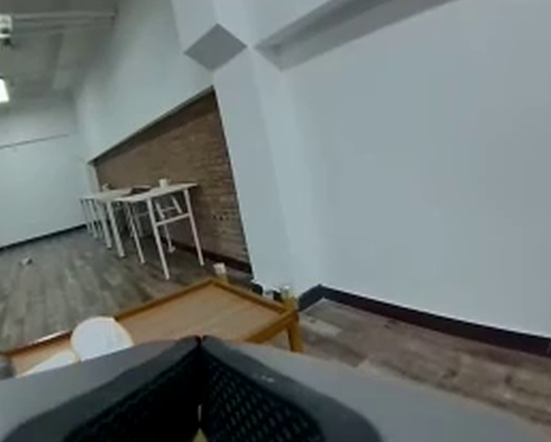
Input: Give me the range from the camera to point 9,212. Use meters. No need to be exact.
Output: approx. 4.5 m
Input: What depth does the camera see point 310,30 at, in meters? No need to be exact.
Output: approx. 1.5 m
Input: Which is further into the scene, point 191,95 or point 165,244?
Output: point 165,244
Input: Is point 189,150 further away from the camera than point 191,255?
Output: no
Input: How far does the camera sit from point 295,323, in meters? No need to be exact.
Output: approx. 0.6 m
